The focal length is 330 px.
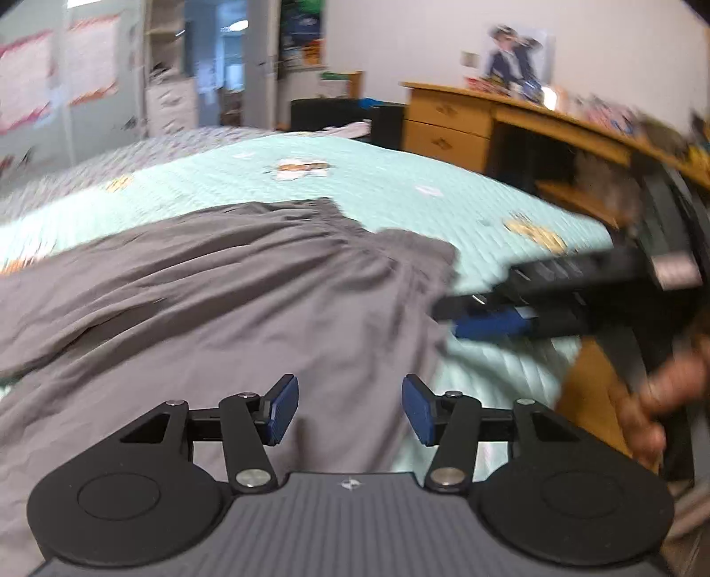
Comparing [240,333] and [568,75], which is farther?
[568,75]

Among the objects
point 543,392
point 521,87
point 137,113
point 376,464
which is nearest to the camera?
point 376,464

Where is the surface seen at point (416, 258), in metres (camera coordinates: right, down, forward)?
(0.062, -0.039, 0.296)

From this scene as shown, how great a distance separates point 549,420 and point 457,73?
2.055 metres

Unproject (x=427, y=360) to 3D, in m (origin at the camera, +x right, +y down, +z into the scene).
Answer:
(0.052, 0.040, 0.213)

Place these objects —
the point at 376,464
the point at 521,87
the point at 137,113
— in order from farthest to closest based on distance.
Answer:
the point at 137,113 > the point at 521,87 > the point at 376,464

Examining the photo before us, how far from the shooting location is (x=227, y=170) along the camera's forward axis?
627mm

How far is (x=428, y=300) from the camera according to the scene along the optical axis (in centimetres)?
25.9

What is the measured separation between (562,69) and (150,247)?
1.884 metres

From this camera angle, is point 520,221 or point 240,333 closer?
point 240,333

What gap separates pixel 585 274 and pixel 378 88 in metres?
2.329

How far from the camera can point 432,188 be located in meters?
0.544

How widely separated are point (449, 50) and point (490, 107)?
818 mm

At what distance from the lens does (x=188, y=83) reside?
6.060 ft

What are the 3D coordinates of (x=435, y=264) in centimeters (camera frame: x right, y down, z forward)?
(7.8, -3.3, 28.8)

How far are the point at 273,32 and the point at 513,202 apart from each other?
2609 mm

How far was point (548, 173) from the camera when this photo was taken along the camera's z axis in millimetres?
1147

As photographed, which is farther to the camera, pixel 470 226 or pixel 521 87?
pixel 521 87

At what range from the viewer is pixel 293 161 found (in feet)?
2.207

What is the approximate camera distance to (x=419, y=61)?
1630 millimetres

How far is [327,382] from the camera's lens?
19.1cm

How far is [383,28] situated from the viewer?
5.430 ft

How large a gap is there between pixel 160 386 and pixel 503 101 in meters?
1.339
